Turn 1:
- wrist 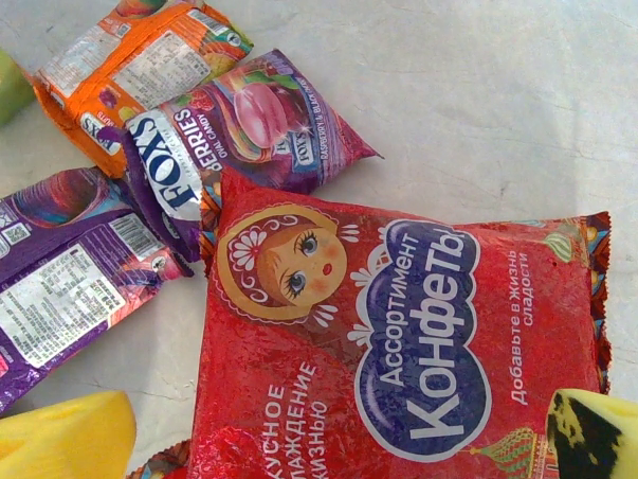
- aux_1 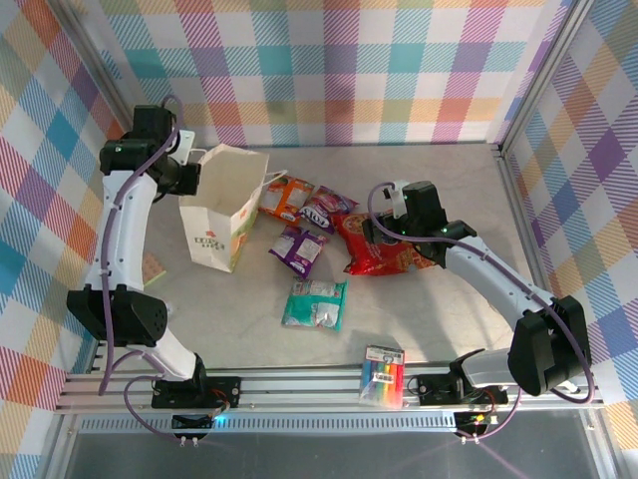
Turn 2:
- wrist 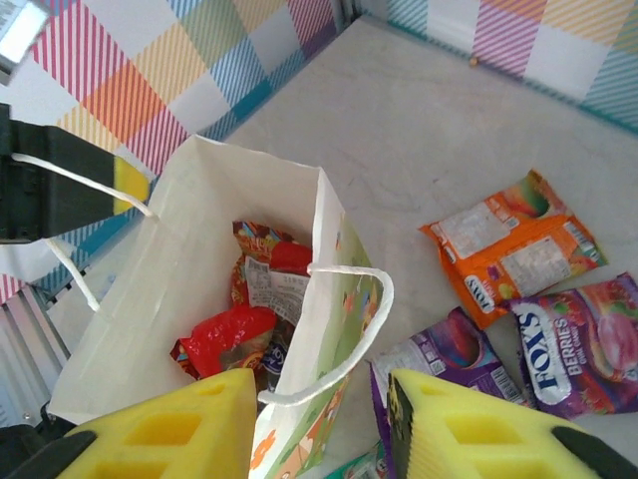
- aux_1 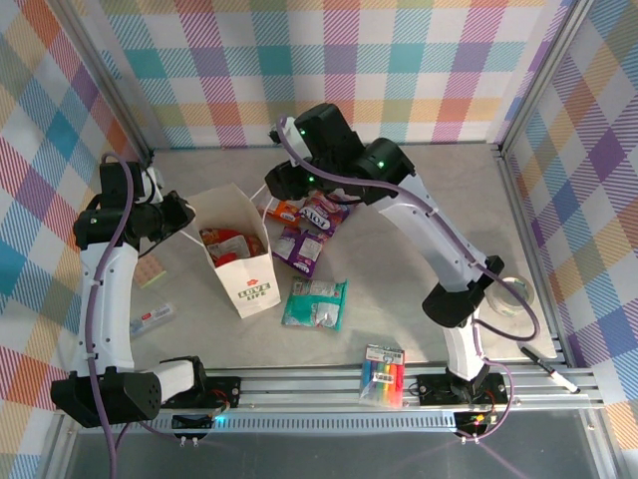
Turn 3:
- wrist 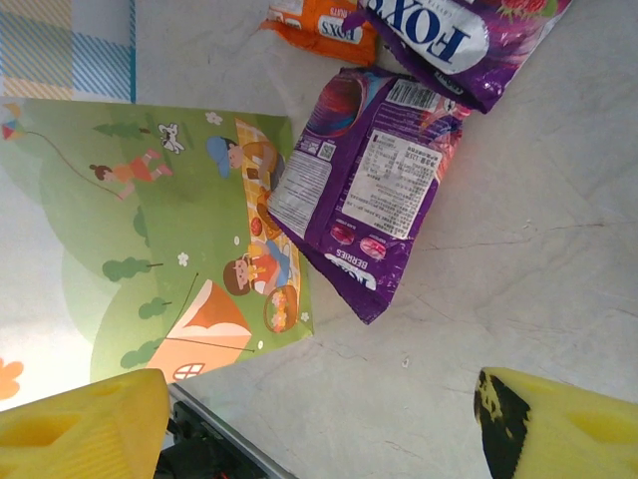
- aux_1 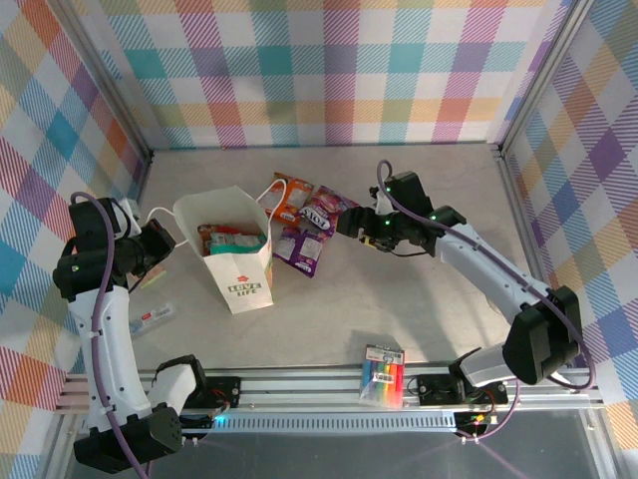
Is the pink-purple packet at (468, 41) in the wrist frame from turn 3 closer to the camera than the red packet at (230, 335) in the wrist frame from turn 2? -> Yes
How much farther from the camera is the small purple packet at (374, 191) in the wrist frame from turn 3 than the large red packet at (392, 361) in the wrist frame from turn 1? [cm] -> 7.1cm
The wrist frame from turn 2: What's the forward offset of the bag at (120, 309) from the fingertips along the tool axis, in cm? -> Roughly 14.4cm
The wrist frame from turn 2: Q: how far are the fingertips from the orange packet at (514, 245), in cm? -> Roughly 40.3cm
